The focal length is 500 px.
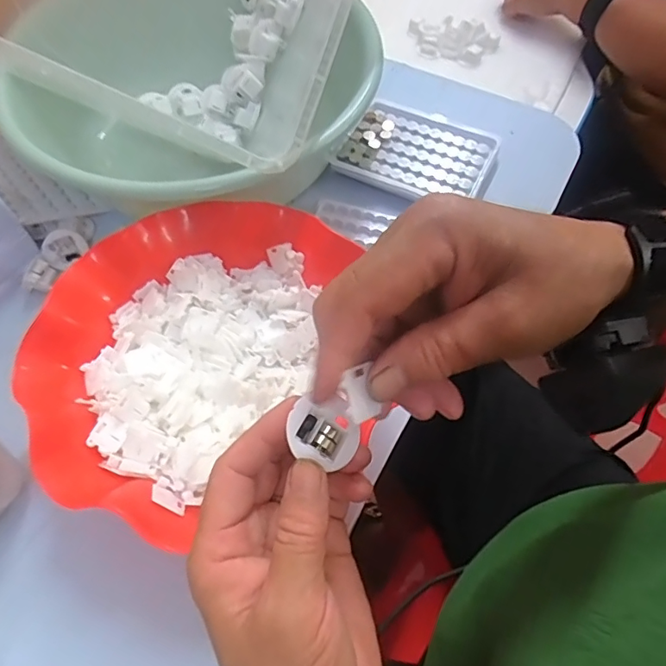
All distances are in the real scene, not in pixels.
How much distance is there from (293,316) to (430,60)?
0.45 m

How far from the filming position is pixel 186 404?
1.014 ft

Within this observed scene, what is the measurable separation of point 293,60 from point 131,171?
17.4cm

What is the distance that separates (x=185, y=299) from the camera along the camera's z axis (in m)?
0.34

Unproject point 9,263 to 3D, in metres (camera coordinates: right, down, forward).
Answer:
(-0.251, -0.054, 0.391)

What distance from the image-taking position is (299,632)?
175 mm

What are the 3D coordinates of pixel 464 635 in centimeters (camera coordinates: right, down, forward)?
(8.2, 19.0, 31.5)

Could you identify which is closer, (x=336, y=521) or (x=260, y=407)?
(x=336, y=521)

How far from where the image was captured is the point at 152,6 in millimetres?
425

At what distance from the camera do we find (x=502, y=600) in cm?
29.9

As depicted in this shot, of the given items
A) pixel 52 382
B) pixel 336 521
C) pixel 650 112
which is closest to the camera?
pixel 336 521

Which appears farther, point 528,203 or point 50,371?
point 528,203

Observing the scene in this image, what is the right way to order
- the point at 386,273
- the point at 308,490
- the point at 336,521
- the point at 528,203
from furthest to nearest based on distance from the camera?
the point at 528,203, the point at 336,521, the point at 308,490, the point at 386,273

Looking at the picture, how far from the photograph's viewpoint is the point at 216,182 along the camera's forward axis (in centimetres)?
33.9

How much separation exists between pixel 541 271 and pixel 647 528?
0.497 feet

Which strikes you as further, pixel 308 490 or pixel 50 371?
pixel 50 371

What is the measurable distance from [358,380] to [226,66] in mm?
367

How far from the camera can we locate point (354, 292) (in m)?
0.17

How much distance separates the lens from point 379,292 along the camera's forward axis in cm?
17.1

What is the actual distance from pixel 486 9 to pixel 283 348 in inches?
26.53

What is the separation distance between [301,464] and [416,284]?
0.09 meters

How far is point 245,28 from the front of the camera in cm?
41.7

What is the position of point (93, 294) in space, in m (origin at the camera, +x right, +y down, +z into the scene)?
(-0.159, -0.026, 0.334)
